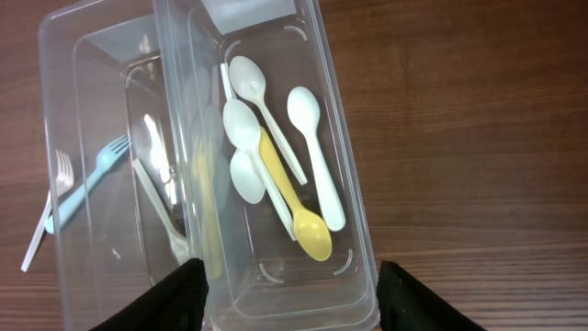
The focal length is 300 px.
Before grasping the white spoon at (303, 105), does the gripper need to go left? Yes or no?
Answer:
No
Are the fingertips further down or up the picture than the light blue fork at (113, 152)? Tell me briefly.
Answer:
The fingertips are further down in the picture.
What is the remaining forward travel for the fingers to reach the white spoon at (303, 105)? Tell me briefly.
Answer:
238 mm in the pointing direction.
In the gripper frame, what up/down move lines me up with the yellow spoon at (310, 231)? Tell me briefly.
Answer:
You'd move 113 mm down.
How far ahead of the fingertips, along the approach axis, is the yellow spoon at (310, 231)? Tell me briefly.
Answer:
172 mm or so.
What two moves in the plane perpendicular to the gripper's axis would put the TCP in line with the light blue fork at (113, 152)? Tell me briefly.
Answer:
The gripper should go 224 mm left and 68 mm down.
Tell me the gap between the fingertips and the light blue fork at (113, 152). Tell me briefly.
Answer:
approx 357 mm
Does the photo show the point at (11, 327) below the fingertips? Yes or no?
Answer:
Yes.
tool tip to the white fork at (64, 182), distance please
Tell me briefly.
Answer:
Looks like 405 mm.
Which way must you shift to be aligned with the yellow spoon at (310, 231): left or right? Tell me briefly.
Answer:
From what I can see, right.
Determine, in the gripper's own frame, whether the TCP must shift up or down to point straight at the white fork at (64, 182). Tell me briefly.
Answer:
Move down.
